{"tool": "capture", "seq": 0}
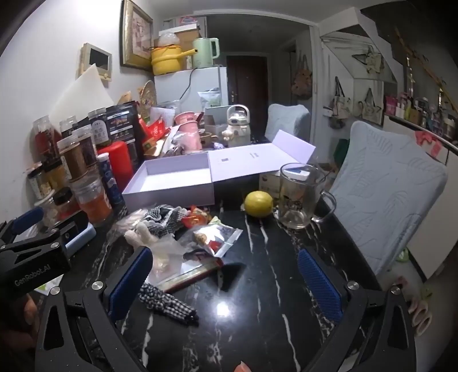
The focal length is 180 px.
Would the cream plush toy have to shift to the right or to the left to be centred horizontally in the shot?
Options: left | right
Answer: right
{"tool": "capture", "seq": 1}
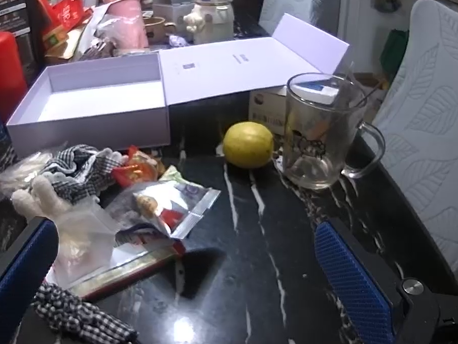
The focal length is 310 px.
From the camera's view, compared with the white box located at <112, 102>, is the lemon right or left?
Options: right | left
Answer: right
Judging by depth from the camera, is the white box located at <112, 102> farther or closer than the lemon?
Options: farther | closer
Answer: farther
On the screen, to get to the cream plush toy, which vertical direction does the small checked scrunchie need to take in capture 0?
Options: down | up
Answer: up
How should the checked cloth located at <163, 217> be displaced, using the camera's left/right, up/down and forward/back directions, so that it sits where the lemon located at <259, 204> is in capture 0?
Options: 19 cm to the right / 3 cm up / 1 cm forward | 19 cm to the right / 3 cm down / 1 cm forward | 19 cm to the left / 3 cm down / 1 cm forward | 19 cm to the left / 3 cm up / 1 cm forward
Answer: 19 cm to the right / 3 cm up / 1 cm forward
